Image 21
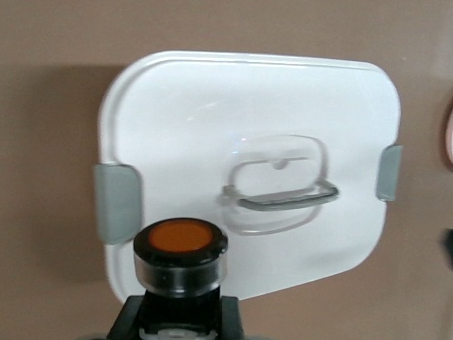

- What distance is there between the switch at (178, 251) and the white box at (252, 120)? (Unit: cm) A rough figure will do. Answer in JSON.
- {"answer_cm": 24}
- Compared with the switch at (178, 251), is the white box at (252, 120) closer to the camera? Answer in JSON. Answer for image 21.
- {"answer": false}
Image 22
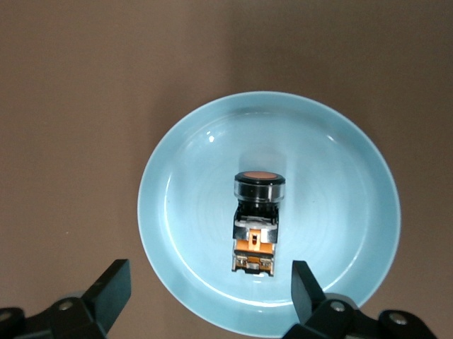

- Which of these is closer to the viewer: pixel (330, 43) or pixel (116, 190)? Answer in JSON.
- {"answer": "pixel (330, 43)"}
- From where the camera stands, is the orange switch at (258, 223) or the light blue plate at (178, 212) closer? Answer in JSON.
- {"answer": "orange switch"}
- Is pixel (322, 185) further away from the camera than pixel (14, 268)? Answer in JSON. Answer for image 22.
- {"answer": false}
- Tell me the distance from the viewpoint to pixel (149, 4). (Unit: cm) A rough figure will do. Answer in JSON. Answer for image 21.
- {"answer_cm": 43}
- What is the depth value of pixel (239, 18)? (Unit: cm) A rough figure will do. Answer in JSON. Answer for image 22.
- {"answer_cm": 19}
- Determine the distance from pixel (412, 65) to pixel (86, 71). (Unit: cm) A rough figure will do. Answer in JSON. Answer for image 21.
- {"answer_cm": 52}
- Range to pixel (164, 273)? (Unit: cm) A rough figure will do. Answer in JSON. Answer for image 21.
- {"answer_cm": 11}
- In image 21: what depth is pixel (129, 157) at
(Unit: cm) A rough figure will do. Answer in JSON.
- {"answer_cm": 30}
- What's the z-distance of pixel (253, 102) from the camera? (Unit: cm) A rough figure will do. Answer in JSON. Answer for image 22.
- {"answer_cm": 19}
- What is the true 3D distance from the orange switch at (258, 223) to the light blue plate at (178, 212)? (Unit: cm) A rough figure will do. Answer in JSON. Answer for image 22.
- {"answer_cm": 7}
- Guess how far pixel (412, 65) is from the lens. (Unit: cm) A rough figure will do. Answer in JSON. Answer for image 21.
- {"answer_cm": 65}
